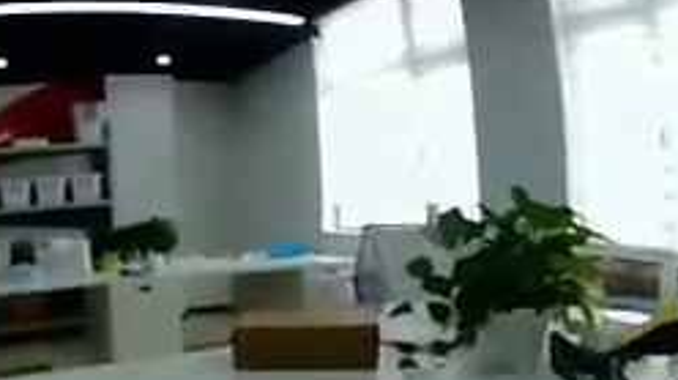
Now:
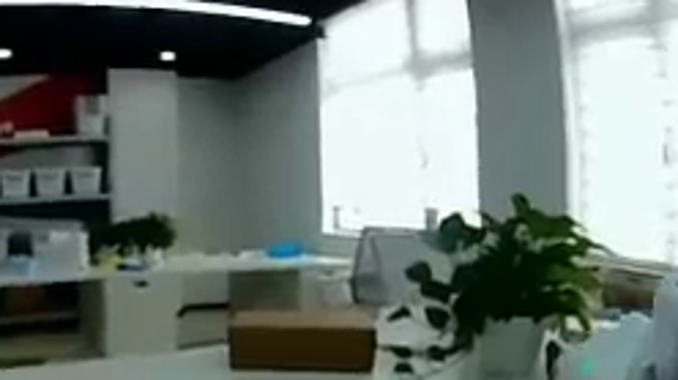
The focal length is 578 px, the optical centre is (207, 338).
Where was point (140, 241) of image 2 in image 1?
[142, 246]
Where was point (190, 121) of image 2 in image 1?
[188, 125]
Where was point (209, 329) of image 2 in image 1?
[213, 331]
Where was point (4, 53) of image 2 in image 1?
[0, 62]
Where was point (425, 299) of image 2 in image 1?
[427, 294]
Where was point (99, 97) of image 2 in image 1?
[97, 103]
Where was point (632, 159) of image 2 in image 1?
[630, 148]
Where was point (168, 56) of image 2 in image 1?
[164, 60]
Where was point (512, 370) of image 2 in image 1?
[516, 362]
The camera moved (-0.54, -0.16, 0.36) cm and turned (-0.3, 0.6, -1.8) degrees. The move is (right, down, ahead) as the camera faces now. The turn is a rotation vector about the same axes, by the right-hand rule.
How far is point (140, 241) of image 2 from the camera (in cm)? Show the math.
Same point in image 1: (142, 246)
Lens distortion: small
Corrected for the turn = (142, 246) rotated by (0.3, -0.6, 1.8) degrees = (139, 241)
Parallax in x = 139 - 140 = -1 px, too small to triangulate
Estimated depth ≈ 360.3 cm
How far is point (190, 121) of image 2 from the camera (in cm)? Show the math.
Same point in image 1: (188, 125)
Lens distortion: too large to triangulate
Estimated depth ≈ 585.0 cm
